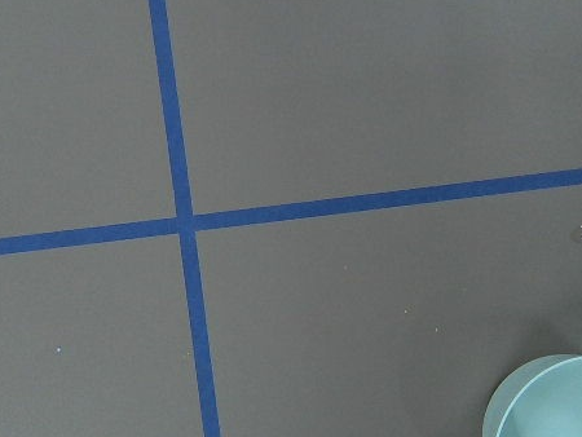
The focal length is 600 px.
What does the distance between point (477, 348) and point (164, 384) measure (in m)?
0.20

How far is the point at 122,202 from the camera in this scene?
14.44 inches

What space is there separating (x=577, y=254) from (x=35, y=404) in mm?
355

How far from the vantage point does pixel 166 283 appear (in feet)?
1.21

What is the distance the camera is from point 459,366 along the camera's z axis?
0.39 m

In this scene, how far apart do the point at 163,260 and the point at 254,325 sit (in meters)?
0.07

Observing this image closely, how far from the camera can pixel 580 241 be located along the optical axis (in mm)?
390

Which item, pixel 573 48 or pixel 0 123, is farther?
pixel 573 48

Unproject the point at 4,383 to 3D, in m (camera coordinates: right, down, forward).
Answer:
(-0.176, 0.101, 0.364)

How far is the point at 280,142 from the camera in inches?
14.67

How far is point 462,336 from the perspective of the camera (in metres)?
0.39

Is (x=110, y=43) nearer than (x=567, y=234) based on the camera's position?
Yes

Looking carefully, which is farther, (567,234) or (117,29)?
(567,234)

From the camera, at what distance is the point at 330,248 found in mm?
377

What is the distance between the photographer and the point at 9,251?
36.2cm

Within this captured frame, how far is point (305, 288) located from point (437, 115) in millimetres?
137

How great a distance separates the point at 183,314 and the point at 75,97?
14.8cm

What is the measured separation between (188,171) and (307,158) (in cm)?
7.4

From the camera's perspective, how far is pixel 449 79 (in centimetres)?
38.0

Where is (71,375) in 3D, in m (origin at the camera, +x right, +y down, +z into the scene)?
(-0.135, 0.097, 0.367)

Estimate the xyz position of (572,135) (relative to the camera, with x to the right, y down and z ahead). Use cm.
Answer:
(18.0, -5.3, 38.7)
